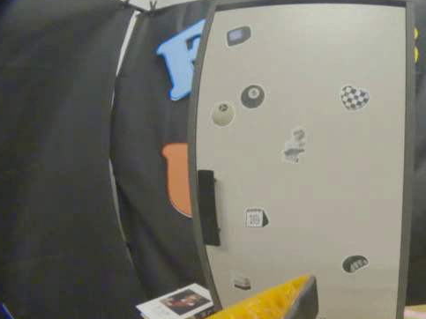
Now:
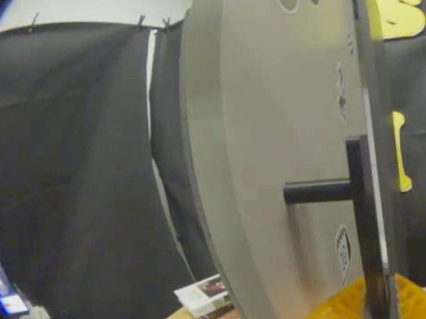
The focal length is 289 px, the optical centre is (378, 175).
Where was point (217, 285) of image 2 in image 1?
[183, 301]
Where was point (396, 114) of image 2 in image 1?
hidden
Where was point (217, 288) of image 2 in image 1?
[184, 305]
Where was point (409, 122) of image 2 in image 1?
hidden
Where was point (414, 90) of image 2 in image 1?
hidden
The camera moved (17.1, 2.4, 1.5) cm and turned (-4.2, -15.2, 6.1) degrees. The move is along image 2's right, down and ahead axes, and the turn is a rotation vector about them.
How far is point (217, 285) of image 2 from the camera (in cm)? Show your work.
Same point in image 1: (183, 301)
Lens distortion: too large to triangulate
Estimated depth ≈ 75.5 cm
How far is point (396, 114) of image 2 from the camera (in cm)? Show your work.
Same point in image 1: hidden, so can't triangulate
Estimated depth ≈ 93.8 cm
